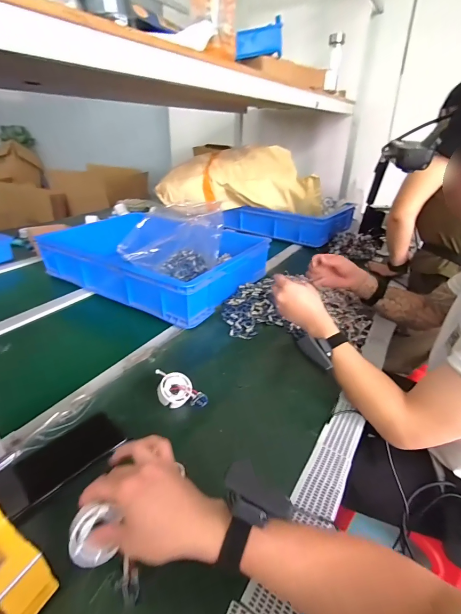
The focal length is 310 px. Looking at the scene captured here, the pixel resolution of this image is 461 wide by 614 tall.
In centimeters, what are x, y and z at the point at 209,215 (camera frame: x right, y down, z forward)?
(-4.9, -22.1, 73.8)

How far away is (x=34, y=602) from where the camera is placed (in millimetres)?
291

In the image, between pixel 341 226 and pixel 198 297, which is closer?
pixel 198 297

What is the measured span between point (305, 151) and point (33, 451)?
7.202ft

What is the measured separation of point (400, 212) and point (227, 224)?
0.723 metres

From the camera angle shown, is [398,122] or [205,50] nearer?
[205,50]

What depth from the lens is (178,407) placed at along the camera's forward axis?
0.526m

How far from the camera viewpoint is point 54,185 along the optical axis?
2.416m

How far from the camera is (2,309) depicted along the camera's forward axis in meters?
0.963

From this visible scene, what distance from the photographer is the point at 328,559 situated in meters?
0.302

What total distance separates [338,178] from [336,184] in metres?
0.033

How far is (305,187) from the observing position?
4.019 ft

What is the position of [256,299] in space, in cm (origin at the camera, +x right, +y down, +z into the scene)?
(7.0, -2.0, 81.2)

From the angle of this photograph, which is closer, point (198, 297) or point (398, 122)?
point (198, 297)

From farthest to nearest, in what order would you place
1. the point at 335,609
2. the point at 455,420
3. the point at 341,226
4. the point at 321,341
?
the point at 341,226 > the point at 321,341 > the point at 455,420 > the point at 335,609

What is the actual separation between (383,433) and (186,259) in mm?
660

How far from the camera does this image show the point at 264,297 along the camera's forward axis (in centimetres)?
82.3

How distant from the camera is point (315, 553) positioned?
306 mm

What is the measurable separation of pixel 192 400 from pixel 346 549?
11.71 inches

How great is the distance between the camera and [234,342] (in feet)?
2.262

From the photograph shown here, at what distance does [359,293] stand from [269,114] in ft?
5.538

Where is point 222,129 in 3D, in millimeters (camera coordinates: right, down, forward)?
(-48, -1103, 1907)

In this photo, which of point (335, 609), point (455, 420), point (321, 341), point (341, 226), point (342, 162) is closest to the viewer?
point (335, 609)
